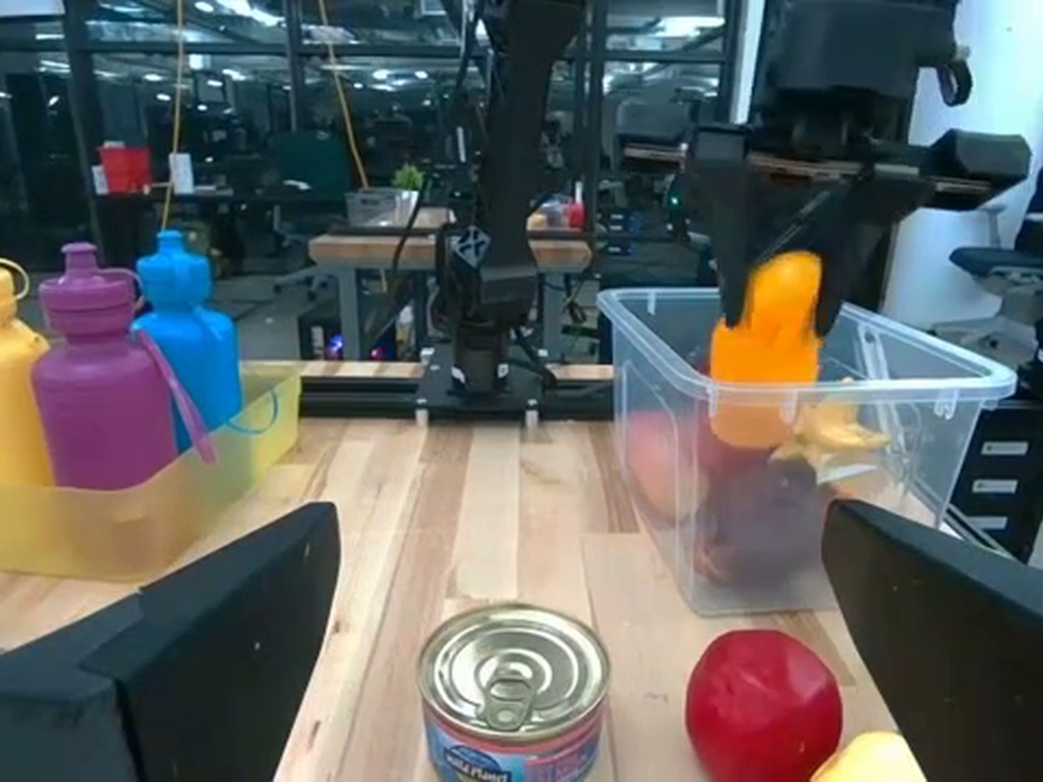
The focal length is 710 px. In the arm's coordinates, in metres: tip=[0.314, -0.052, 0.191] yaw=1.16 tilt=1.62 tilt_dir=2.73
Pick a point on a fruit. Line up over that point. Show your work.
Fruit: pixel (765, 717)
Spot straight below the gripper: below the image
Gap right in the image ~ 0.088 m
Gap up in the image ~ 0.133 m
Image right, in the arm's axes = (cos(yaw), sin(yaw)) = (cos(1.16), sin(1.16)) = (0.399, 0.917)
Image up, in the arm's axes = (-sin(yaw), cos(yaw)) = (-0.917, 0.399)
Move = gap right * image right + gap up * image up = 0.088 * (0.399, 0.917) + 0.133 * (-0.917, 0.399) = (-0.087, 0.134) m
Goal = tip + move = (0.314, -0.052) + (-0.087, 0.134) = (0.227, 0.082) m
Distance to move = sqrt((-0.087)**2 + 0.134**2) = 0.160 m
Already lined up (within 0.02 m)? 0.160 >= 0.02, so no
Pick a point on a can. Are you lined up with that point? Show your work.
Can: pixel (513, 659)
Spot straight below the gripper: below the image
Gap right in the image ~ -0.015 m
Gap up in the image ~ 0.167 m
Image right, in the arm's axes = (cos(yaw), sin(yaw)) = (cos(1.16), sin(1.16)) = (0.399, 0.917)
Image up, in the arm's axes = (-sin(yaw), cos(yaw)) = (-0.917, 0.399)
Move = gap right * image right + gap up * image up = -0.015 * (0.399, 0.917) + 0.167 * (-0.917, 0.399) = (-0.159, 0.053) m
Goal = tip + move = (0.314, -0.052) + (-0.159, 0.053) = (0.155, 0.001) m
Distance to move = sqrt((-0.159)**2 + 0.053**2) = 0.168 m
Lined up (within 0.02 m)? 0.168 >= 0.02, so no
